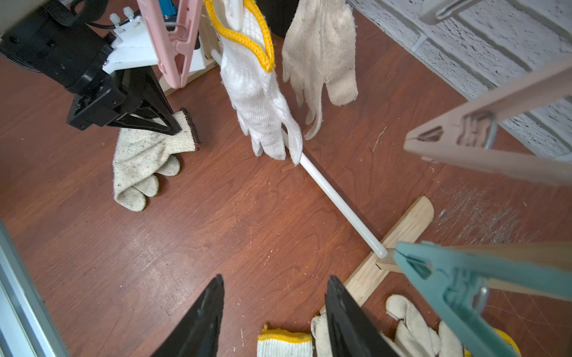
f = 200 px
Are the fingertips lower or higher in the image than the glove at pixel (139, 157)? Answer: lower
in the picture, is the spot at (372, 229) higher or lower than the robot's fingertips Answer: higher
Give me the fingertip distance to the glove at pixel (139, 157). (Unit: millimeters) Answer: 284 millimeters
